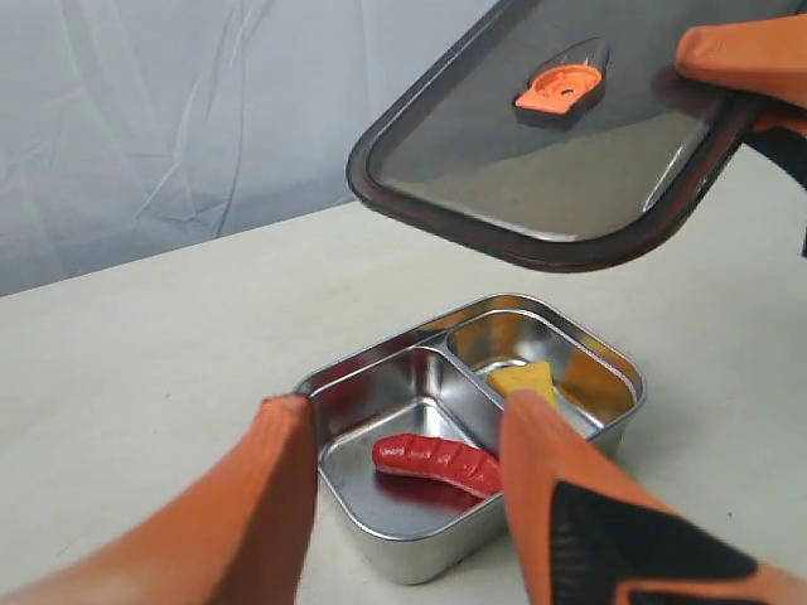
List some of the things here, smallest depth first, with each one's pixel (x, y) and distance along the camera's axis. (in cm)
1. red toy sausage: [460, 465], 40.8 cm
2. yellow toy cheese: [535, 376], 46.2 cm
3. metal lunch box: [428, 380], 48.3 cm

